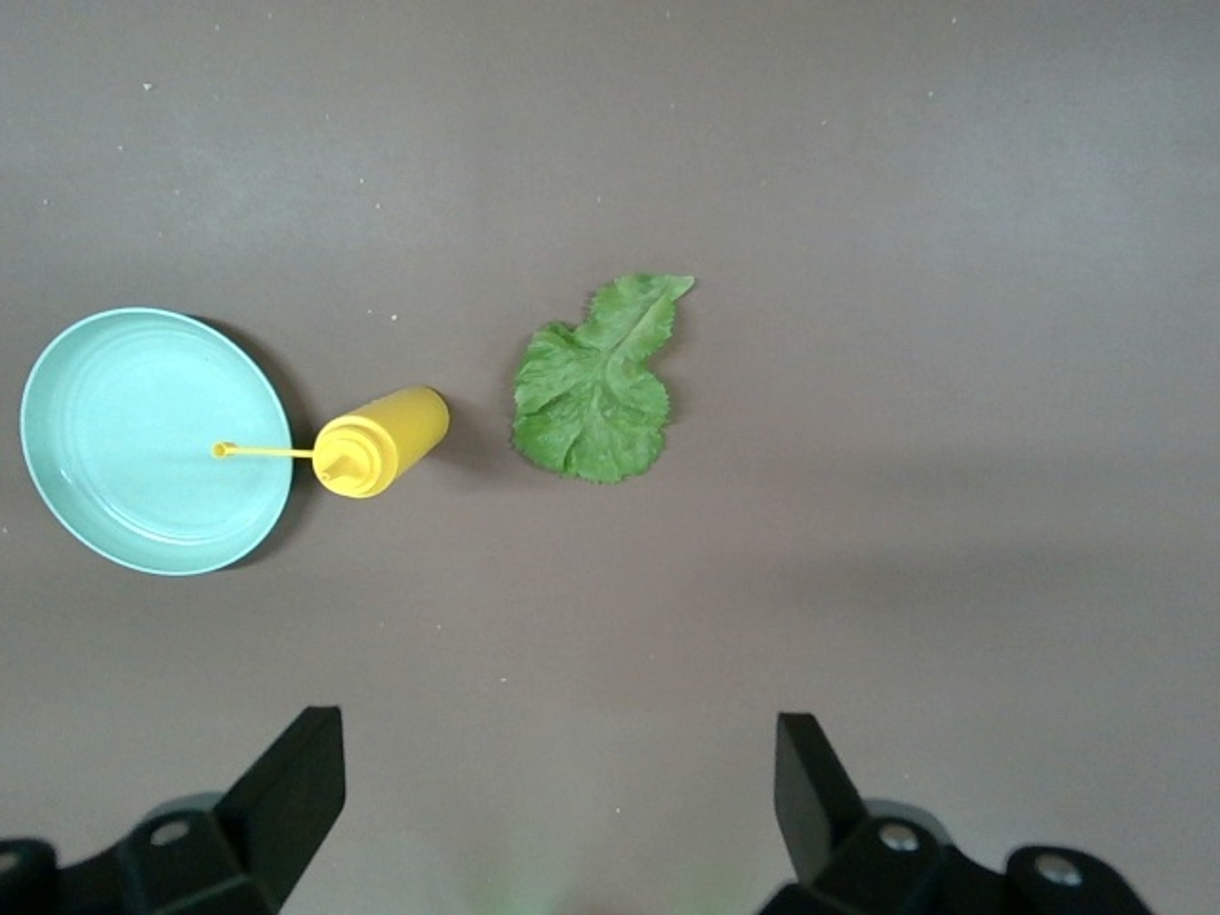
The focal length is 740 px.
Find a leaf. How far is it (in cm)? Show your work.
Position in the image: (591, 420)
Edges: (577, 474), (614, 281)
Size in pixels = sqrt((614 - 577)^2 + (474 - 281)^2) = 197 px
Real size ≈ 14.2 cm
Depth = focal length * real size / size in pixels = 740 * 14.2 / 197 = 53.3 cm
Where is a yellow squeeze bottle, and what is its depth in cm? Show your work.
Position in the image: (366, 447)
Edges: (363, 406), (398, 474)
Size in pixels = sqrt((398 - 363)^2 + (474 - 406)^2) = 76 px
Real size ≈ 4.5 cm
Depth = focal length * real size / size in pixels = 740 * 4.5 / 76 = 43.8 cm
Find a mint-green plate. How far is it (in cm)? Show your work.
Position in the image: (134, 395)
Edges: (23, 442), (288, 442)
Size in pixels = 288 - 23 = 265 px
Real size ≈ 19.3 cm
Depth = focal length * real size / size in pixels = 740 * 19.3 / 265 = 53.9 cm
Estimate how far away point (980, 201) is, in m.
0.506
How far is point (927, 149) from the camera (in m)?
0.500
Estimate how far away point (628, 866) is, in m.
0.631
